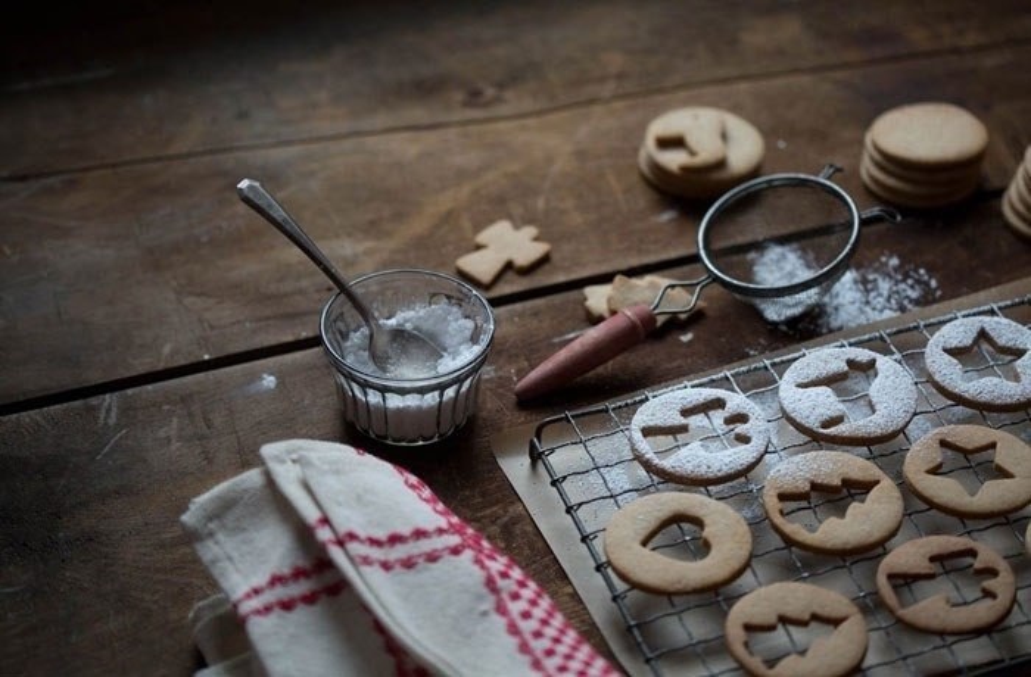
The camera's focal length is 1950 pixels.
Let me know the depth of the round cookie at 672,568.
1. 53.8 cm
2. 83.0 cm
2.
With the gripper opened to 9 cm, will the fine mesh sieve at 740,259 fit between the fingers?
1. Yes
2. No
1.
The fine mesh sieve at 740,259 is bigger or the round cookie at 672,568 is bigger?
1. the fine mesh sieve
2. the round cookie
1.
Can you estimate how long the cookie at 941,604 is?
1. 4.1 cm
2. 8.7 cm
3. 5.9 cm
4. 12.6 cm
3.
